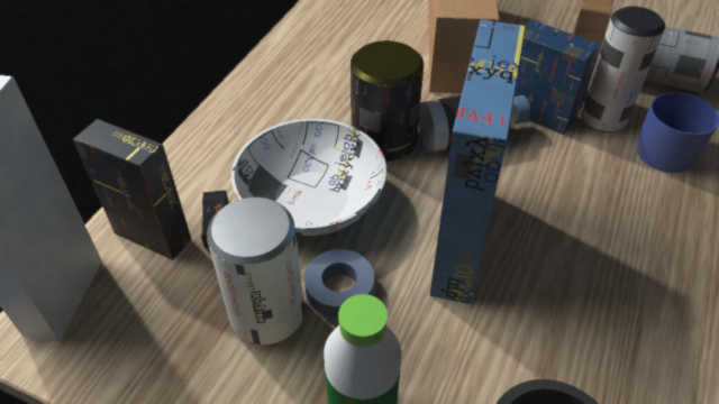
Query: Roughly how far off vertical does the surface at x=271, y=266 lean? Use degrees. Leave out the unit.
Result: 0
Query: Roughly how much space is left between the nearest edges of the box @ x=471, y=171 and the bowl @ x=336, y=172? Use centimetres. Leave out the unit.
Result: 6.3
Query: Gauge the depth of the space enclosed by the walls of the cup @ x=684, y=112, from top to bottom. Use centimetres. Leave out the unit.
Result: 5.2
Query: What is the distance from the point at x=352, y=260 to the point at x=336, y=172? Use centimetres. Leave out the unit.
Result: 12.6
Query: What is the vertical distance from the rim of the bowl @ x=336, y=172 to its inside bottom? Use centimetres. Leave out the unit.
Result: 4.2
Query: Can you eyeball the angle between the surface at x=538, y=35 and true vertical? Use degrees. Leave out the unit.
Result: 89
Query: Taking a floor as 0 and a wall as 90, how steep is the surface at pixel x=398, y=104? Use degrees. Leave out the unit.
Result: 90
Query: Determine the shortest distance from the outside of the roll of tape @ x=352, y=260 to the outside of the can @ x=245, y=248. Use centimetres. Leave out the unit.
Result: 0.5
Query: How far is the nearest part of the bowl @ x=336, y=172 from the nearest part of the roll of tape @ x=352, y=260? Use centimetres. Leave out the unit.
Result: 1.6
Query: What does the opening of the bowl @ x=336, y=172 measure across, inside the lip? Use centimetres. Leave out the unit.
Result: 14.5
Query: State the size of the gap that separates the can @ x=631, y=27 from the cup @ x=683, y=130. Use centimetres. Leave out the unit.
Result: 1.9
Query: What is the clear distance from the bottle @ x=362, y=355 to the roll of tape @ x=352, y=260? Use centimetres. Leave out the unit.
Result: 6.9
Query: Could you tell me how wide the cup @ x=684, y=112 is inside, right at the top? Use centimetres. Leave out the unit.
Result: 6.4
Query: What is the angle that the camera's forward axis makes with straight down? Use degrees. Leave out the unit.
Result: 42
